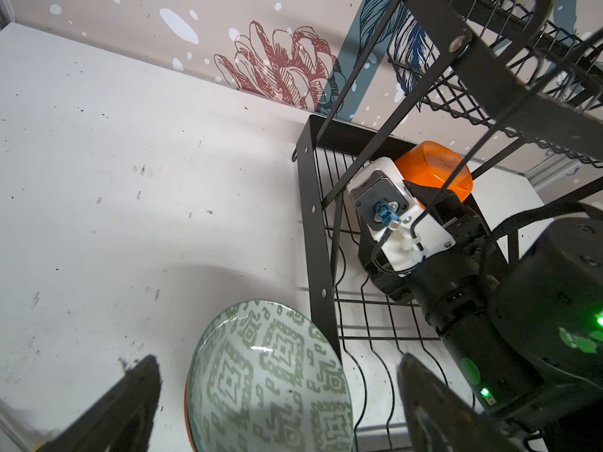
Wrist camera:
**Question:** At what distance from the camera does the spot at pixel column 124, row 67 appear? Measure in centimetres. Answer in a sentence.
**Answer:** The depth is 37.6 cm.

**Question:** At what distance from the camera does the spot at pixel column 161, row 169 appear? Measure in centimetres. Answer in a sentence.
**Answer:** The spot at pixel column 161, row 169 sits about 31.6 cm away.

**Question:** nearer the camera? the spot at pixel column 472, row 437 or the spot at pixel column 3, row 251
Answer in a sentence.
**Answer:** The spot at pixel column 472, row 437 is closest.

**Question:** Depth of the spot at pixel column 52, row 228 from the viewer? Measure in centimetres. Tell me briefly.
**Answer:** About 23.4 cm.

